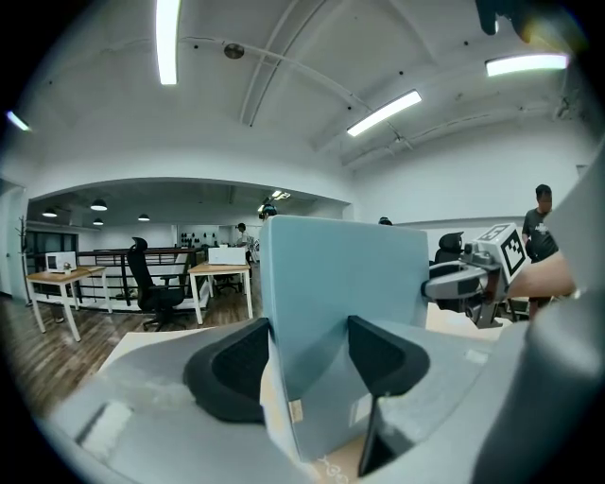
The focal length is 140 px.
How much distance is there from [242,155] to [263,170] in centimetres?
46.7

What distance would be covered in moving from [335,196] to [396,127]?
6.406ft

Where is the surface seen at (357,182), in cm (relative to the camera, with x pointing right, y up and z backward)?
(132.3, 168.7, -345.5)

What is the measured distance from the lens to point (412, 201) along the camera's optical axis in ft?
7.842

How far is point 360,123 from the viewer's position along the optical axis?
5.305 feet

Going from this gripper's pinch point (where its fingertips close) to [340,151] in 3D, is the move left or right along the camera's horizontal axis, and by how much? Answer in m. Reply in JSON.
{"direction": "right", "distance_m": 0.814}

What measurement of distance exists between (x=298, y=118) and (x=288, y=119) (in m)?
0.183

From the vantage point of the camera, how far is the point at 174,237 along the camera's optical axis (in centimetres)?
525.9

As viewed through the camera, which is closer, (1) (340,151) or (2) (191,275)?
(2) (191,275)

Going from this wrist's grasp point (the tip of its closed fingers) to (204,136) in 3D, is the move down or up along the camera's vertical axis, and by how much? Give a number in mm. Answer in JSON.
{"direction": "up", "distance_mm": 1953}

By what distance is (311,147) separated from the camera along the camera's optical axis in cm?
287.8

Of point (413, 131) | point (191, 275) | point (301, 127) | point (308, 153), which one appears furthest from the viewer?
point (308, 153)

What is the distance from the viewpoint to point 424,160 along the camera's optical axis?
2034 millimetres

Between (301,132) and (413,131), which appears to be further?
(301,132)

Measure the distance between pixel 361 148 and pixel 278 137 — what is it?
1880 mm

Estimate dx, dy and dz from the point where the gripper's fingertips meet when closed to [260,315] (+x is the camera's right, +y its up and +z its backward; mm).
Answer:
(-700, -956, -1824)

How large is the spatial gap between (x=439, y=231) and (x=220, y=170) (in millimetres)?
3984

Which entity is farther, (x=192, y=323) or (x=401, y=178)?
(x=401, y=178)

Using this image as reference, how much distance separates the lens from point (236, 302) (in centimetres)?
230.3

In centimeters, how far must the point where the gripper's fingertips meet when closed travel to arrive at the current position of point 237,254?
204.6

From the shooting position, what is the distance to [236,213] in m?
5.769

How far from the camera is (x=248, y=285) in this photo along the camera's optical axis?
179.2 centimetres

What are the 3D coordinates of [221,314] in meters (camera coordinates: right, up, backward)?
(-1.292, -1.018, -1.849)

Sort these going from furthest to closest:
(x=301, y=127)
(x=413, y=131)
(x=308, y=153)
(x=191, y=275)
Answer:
(x=308, y=153), (x=301, y=127), (x=413, y=131), (x=191, y=275)

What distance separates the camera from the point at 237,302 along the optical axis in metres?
2.324

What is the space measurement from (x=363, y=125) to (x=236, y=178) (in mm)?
2174

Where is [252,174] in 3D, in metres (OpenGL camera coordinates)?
(-0.964, 1.287, -2.279)
